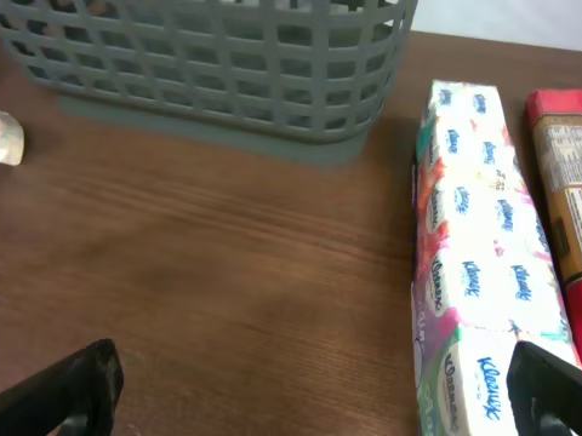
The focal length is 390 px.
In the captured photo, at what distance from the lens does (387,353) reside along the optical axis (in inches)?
9.26

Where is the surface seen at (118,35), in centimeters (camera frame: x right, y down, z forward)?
(-12.7, -13.4, 29.5)

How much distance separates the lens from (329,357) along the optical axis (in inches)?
9.27

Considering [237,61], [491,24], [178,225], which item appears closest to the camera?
[237,61]

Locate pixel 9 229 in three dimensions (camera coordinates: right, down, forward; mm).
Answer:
(-218, 9, 316)

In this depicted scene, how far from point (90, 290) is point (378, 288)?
19.7 centimetres

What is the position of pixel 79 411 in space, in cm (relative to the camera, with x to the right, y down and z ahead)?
(-4.3, 3.9, 8.2)

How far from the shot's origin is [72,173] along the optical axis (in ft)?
1.18

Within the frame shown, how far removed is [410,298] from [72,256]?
0.799ft

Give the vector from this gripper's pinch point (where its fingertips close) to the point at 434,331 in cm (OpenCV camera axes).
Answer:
(6.3, 2.0, 9.0)

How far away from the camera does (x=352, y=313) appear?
25.5cm

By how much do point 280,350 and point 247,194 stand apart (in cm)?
14.0

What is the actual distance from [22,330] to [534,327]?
292 millimetres

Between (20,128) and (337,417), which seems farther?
(20,128)

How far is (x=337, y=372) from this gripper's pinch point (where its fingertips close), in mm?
148

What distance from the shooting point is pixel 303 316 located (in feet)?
0.83

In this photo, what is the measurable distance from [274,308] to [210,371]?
0.05 metres

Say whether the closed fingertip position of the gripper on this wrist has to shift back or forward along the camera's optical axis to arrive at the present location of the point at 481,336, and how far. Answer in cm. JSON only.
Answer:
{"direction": "forward", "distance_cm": 6.9}

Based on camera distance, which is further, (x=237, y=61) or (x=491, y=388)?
(x=237, y=61)

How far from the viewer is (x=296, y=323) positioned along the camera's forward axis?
25.1 cm

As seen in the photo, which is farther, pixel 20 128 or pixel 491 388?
pixel 20 128

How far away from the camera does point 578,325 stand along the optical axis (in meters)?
0.23

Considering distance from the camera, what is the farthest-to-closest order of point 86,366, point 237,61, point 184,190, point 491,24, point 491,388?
point 491,24, point 184,190, point 237,61, point 491,388, point 86,366

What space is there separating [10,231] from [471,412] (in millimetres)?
338

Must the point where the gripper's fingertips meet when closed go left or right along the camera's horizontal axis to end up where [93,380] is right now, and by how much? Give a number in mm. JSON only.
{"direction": "left", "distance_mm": 48}

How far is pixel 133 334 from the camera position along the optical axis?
0.25 metres

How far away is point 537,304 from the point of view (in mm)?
178
